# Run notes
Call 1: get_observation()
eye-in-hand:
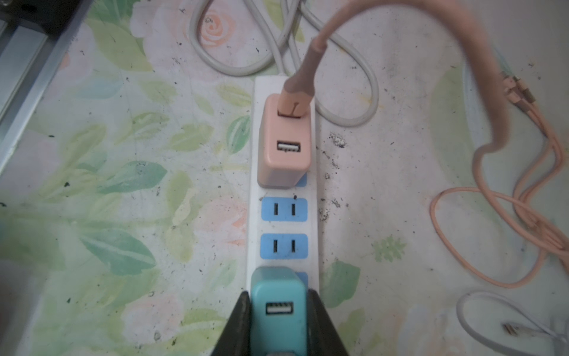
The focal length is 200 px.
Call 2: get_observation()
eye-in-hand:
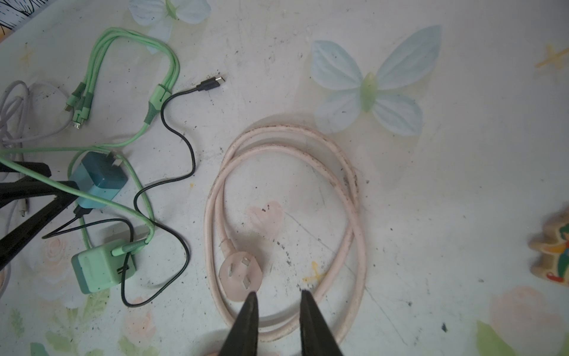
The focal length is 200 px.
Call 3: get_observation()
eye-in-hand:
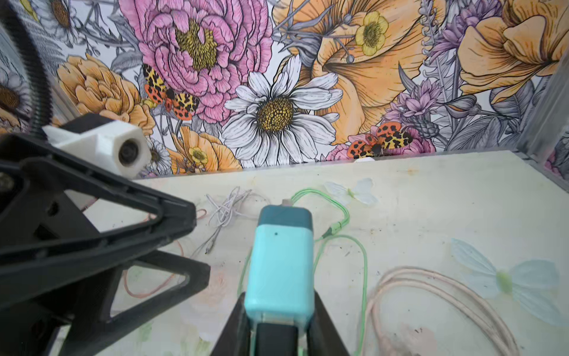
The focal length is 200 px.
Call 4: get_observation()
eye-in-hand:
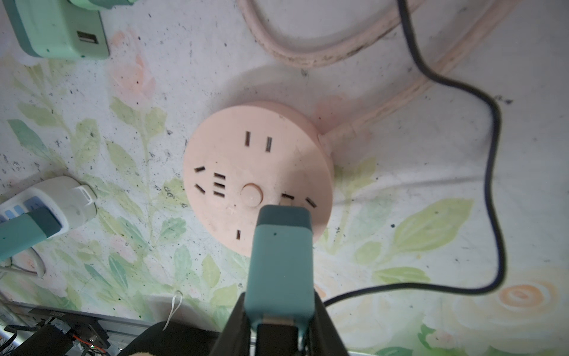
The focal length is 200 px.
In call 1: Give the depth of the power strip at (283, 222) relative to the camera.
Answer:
14.0 cm.
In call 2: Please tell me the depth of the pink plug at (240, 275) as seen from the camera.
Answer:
16.1 cm.
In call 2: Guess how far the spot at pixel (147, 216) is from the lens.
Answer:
22.1 cm.
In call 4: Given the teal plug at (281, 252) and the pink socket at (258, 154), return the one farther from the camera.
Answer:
The pink socket.
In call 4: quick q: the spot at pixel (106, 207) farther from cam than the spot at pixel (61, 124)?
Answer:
Yes.
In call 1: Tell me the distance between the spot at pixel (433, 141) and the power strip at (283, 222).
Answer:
19.6 cm.
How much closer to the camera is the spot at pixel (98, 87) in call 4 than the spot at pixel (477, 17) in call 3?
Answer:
19.4 cm.
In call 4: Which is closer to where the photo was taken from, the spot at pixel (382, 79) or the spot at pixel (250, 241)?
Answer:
The spot at pixel (382, 79).
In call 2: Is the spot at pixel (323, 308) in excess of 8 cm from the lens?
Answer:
Yes.
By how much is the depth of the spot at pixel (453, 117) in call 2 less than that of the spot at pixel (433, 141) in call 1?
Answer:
6.2 cm.
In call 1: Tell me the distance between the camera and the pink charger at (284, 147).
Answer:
10.3 cm.
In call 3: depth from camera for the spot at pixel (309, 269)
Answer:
7.8 cm.
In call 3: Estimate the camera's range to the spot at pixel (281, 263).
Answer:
7.8 cm.
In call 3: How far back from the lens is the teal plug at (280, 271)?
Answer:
7.6 cm.
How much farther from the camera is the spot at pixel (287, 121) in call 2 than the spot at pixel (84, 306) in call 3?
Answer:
6.9 cm.
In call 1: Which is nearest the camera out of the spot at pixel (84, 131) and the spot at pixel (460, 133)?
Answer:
The spot at pixel (84, 131).
